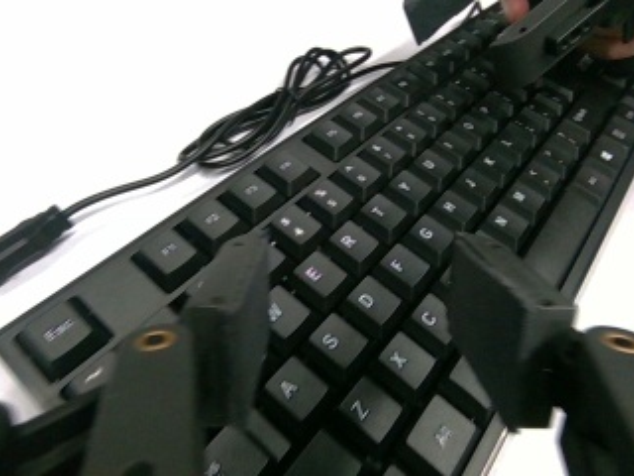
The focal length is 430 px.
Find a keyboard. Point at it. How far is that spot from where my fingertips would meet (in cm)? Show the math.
Where the fingertips would meet: pixel (361, 262), depth ≈ 11.2 cm
Keyboard: pixel (444, 155), depth ≈ 18.9 cm
Forward = object depth − fingertip depth = 18.9 − 11.2 = 7.7 cm
Right of the fingertips ≈ 4.4 cm
Down from the fingertips ≈ -4.2 cm
Straight-line distance = √(forward² + right² + down²) = √(7.7² + 4.4² + (-4.2)²) = 9.8 cm
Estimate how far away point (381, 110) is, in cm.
20.0
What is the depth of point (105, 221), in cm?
16.9
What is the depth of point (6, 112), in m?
0.200
